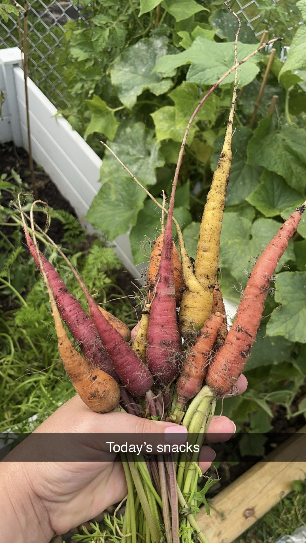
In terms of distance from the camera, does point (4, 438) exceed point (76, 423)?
Yep
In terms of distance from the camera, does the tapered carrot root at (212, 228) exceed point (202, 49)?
Nope
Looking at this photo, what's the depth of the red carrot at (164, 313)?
36.9 centimetres
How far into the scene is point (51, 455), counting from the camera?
35.9 centimetres
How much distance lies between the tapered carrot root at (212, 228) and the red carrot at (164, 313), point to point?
7.0 centimetres
